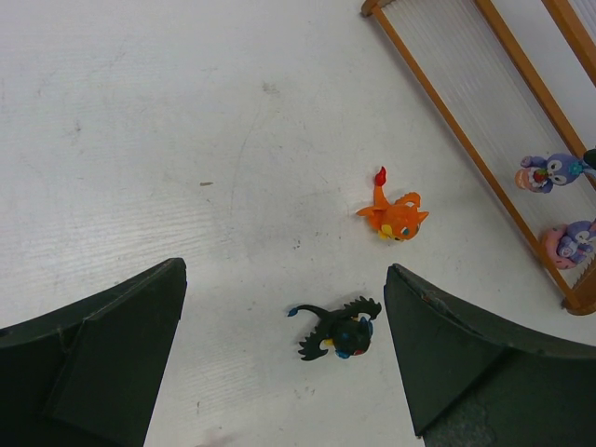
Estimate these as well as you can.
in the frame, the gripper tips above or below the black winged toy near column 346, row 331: above
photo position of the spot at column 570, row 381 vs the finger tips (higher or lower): lower
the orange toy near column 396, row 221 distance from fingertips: 0.25 m
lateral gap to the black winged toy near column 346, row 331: 0.05 m to the right
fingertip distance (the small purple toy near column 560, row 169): 0.40 m
